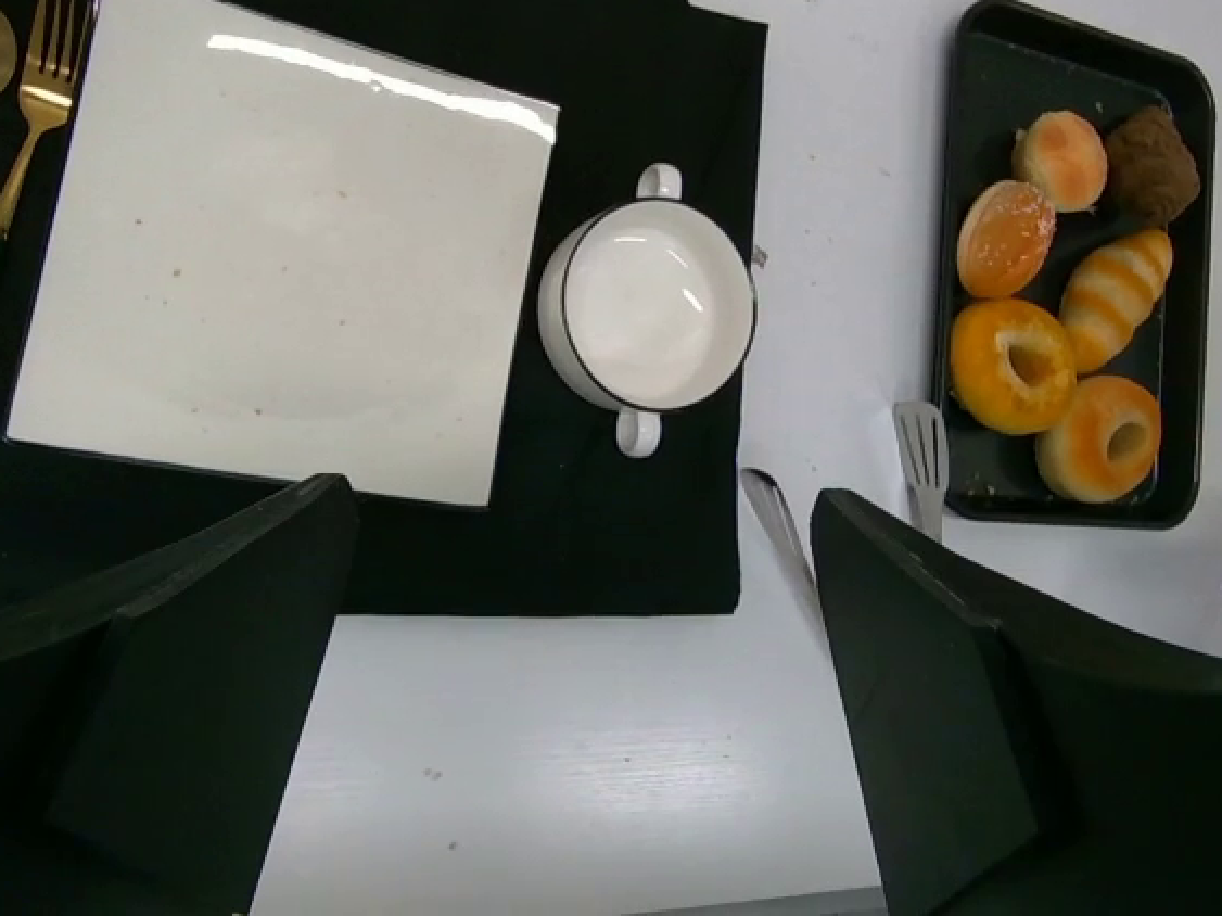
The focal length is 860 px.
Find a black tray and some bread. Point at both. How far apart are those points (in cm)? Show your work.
Black tray: at (1025, 59), depth: about 58.6 cm
Bread: at (1112, 296), depth: about 57.1 cm
Offset in the image plane: about 17.4 cm
Depth offset = 58.6 - 57.1 = 1.5 cm
Distance = sqrt(offset in the image plane^2 + depth offset^2) = sqrt(17.4^2 + 1.5^2) = 17.5 cm
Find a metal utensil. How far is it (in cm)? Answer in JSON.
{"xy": [55, 48], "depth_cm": 37.0}
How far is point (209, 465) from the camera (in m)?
0.387
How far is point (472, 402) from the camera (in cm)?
42.8
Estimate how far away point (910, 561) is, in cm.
10.7
